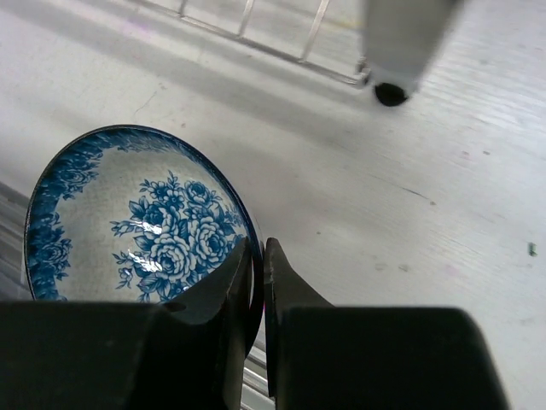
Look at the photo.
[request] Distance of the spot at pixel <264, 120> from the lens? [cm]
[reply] 23.2 centimetres
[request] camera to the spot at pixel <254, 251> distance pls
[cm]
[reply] 13.1 centimetres
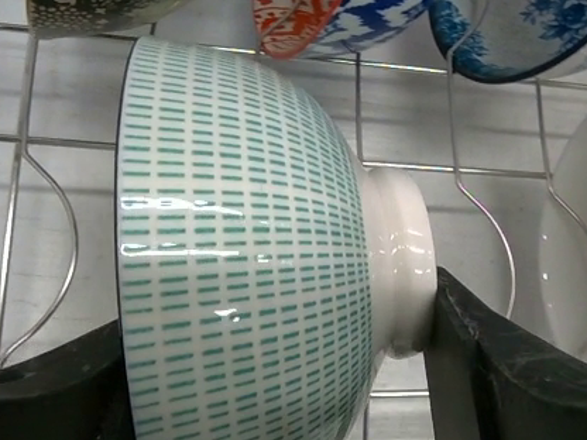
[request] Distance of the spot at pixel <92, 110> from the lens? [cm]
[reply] 24.3 centimetres
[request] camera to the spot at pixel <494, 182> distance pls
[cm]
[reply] 25.8 centimetres
